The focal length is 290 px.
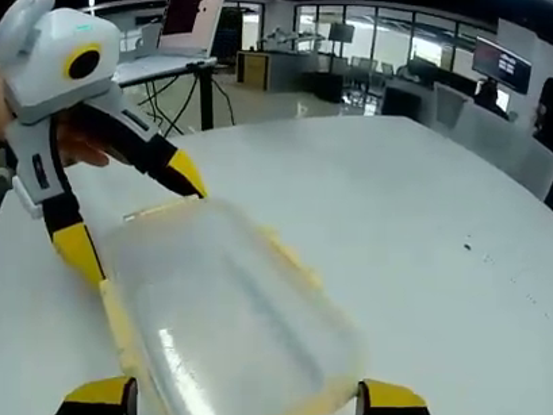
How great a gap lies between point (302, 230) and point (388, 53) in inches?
242.12

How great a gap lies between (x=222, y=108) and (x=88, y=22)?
371.0cm

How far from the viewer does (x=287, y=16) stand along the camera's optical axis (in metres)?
5.563

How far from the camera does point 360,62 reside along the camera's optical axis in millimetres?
4988

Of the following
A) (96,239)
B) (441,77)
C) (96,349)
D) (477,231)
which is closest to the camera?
(96,349)

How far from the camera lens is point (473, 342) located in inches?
8.07

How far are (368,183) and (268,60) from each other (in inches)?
179.58

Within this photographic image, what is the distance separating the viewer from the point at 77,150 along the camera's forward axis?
0.676ft

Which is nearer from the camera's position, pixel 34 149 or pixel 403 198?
pixel 34 149

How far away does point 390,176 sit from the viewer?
1.564 feet

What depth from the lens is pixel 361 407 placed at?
0.081 metres

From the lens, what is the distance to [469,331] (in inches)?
8.51

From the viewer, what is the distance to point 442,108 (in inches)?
65.54

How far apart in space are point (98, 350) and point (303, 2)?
7.389 m

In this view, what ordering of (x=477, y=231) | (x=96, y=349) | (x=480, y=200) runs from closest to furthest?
1. (x=96, y=349)
2. (x=477, y=231)
3. (x=480, y=200)

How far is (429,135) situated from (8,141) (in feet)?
3.155

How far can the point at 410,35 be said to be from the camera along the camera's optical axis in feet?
14.972

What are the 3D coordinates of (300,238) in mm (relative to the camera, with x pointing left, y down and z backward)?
(-27, 33, -307)

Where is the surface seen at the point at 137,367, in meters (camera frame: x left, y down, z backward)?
(0.065, 0.075, -0.108)

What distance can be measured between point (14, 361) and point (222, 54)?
5.917 meters

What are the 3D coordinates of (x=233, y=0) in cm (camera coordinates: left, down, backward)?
(76.4, -465.4, -507.8)

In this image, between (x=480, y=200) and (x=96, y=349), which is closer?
(x=96, y=349)
